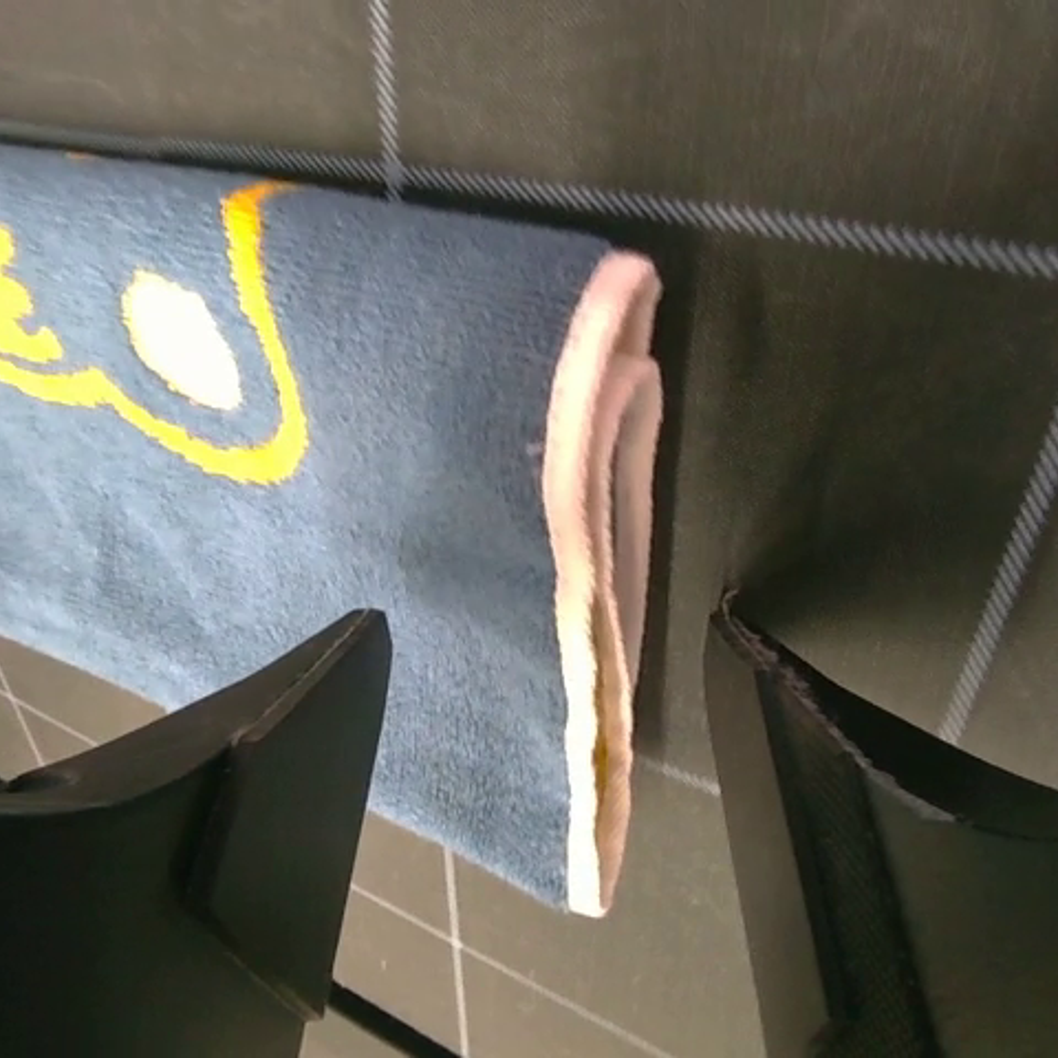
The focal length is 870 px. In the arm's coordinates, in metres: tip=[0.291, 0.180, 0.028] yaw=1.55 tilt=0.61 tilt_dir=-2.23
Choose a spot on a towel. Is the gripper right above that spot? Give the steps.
Towel: pixel (292, 508)
Where the gripper would land: (542, 632)
Gap right in the picture ≈ -0.047 m
Gap up in the picture ≈ 0.016 m
Picture right, in the arm's axes = (cos(yaw), sin(yaw)) = (cos(1.55), sin(1.55)) = (0.021, 1.000)
Picture up, in the arm's axes = (-sin(yaw), cos(yaw)) = (-1.000, 0.021)
Move = gap right * picture right + gap up * picture up = -0.047 * (0.021, 1.000) + 0.016 * (-1.000, 0.021) = (-0.017, -0.047) m
Target = tip + move = (0.291, 0.180) + (-0.017, -0.047) = (0.274, 0.133) m
Distance to move = sqrt((-0.017)^2 + (-0.047)^2) = 0.050 m
Lined up (within 0.02 m)? 0.050 >= 0.02, so no
